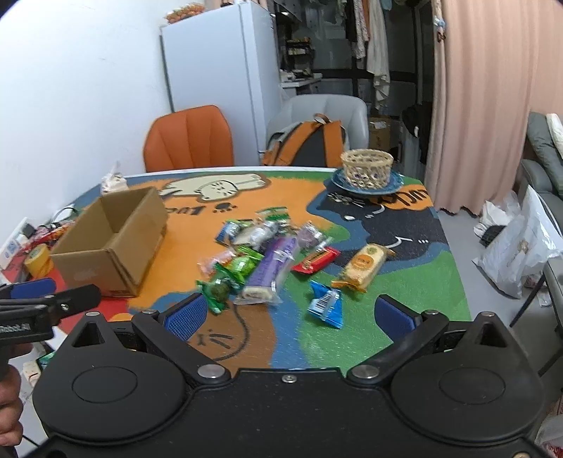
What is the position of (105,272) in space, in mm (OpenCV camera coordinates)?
(-265, 57, 308)

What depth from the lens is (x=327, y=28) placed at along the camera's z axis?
2.522m

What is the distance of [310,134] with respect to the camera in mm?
955

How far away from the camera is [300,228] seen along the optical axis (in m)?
0.428

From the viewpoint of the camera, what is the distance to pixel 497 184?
4.856 ft

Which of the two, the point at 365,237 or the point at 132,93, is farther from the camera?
the point at 132,93

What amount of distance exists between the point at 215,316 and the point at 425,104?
1.858 m

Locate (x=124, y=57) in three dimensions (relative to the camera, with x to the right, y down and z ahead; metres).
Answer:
(-0.777, -0.822, 0.851)

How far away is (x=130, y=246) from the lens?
0.341 m

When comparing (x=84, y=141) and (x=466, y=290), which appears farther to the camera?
(x=466, y=290)

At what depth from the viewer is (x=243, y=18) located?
0.929 metres

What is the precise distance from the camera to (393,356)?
62 mm

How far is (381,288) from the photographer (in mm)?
335

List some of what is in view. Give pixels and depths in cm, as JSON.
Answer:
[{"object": "blue packet", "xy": [326, 305], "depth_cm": 29.3}]

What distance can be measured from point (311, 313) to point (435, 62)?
5.437 feet

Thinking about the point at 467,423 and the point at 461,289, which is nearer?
the point at 467,423

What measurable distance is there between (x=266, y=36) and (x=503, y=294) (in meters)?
1.896

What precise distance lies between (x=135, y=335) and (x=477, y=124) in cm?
188.3
